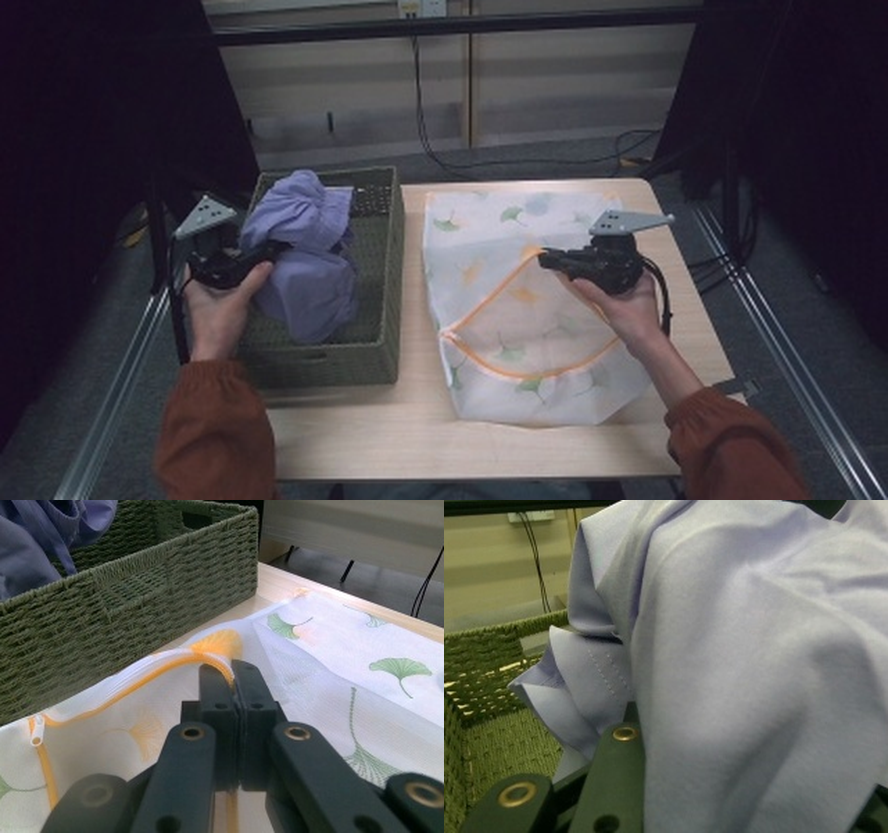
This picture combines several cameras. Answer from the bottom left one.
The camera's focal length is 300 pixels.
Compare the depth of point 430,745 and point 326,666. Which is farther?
point 326,666
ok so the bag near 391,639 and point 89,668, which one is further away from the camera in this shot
the bag near 391,639
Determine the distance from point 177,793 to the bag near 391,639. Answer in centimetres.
~37 cm
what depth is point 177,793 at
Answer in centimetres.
~5 cm
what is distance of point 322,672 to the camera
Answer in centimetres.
~33 cm
